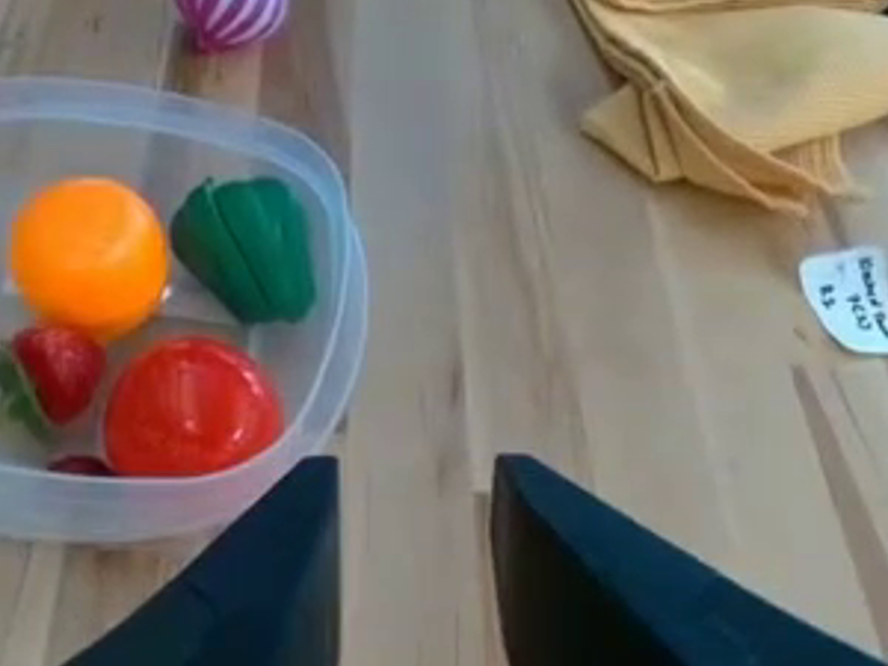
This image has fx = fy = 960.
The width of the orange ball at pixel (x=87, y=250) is 5.1 cm.
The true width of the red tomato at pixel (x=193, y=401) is 5.2 cm.
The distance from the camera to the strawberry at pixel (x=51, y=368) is 30.3 cm.
